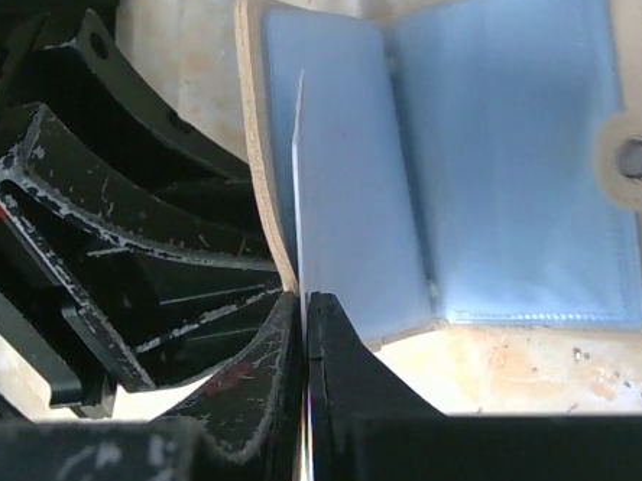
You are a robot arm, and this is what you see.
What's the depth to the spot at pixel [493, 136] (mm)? It's 175 millimetres away.
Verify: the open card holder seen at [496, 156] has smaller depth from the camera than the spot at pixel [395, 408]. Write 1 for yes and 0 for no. 0
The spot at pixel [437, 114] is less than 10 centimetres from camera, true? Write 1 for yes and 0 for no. 0
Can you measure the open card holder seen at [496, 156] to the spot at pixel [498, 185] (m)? Roughly 0.008 metres in a straight line.
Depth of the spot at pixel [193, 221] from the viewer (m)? 0.172 metres or so.
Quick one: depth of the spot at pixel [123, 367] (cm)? 18.8 centimetres from the camera.
